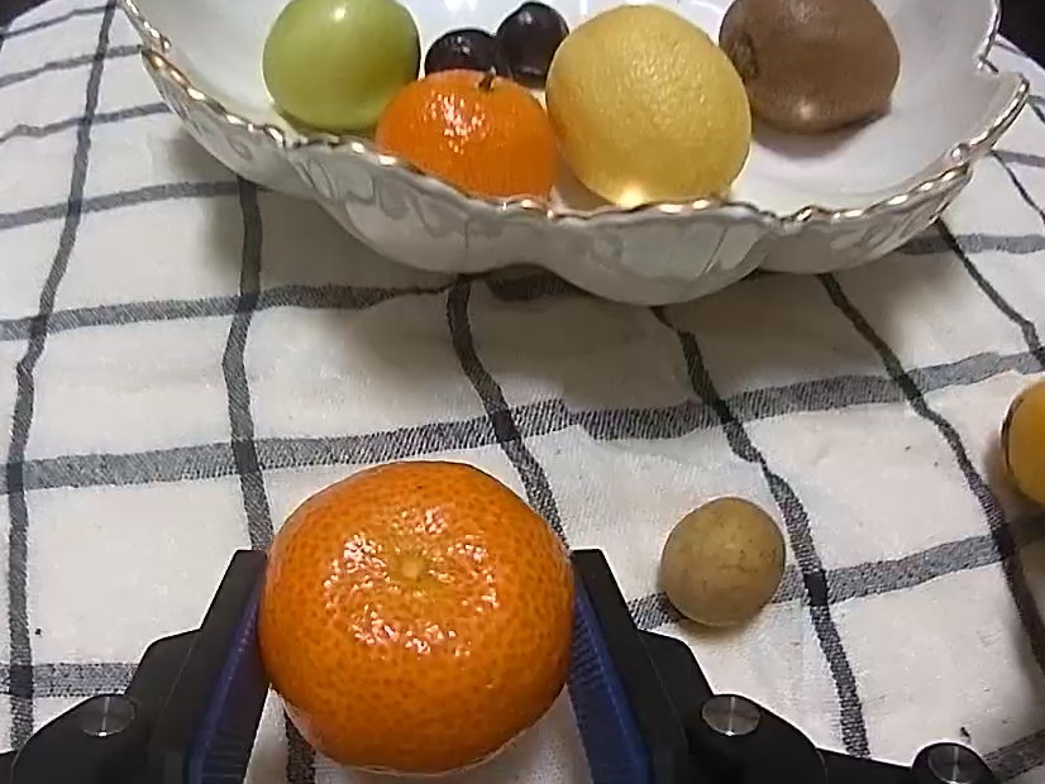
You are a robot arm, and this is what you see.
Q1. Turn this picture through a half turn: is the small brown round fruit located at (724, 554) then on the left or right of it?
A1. left

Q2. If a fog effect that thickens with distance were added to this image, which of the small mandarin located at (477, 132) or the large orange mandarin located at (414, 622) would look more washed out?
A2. the small mandarin

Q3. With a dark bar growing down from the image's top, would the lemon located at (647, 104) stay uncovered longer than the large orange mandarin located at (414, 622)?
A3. no

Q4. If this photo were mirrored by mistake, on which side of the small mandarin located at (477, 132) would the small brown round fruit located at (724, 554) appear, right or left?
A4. left

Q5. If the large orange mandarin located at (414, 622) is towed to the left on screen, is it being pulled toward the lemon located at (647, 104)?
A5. no

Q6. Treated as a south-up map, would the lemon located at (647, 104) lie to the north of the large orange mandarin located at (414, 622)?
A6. no

